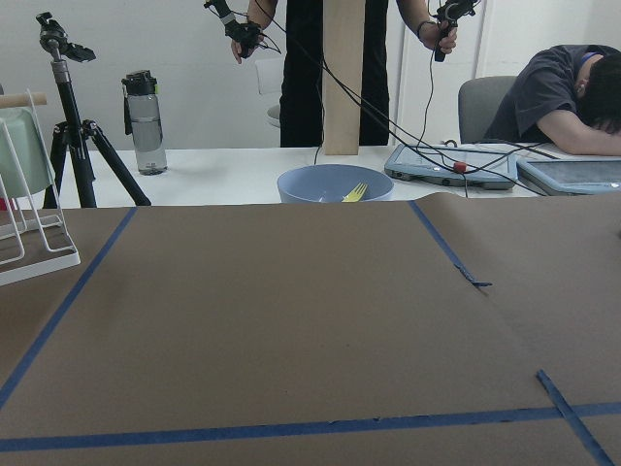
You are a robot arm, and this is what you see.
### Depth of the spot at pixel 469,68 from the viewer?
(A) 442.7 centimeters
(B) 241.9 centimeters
(B) 241.9 centimeters

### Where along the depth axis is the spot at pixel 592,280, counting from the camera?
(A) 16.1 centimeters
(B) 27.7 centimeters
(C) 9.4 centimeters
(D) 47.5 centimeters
(D) 47.5 centimeters

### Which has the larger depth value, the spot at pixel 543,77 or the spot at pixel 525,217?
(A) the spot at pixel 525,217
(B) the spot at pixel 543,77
(B) the spot at pixel 543,77

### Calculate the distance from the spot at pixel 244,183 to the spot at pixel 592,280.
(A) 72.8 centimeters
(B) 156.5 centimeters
(A) 72.8 centimeters

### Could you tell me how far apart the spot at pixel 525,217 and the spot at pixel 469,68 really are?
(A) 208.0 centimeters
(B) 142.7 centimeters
(A) 208.0 centimeters

